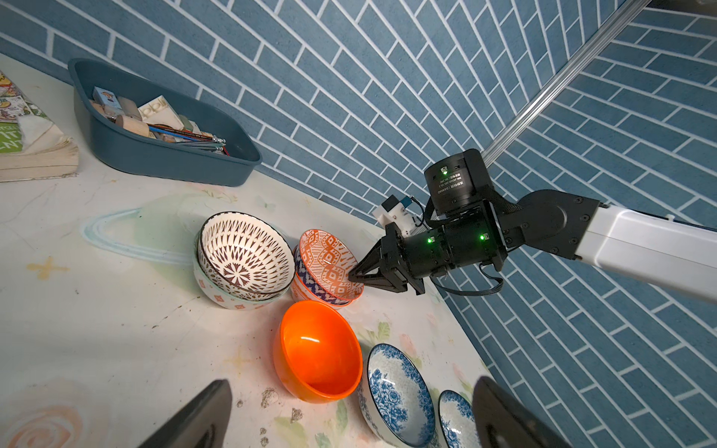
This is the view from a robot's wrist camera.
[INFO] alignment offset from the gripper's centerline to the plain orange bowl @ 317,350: 4.2 cm to the left / 17.6 cm down
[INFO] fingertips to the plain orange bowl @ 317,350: 24.4 cm
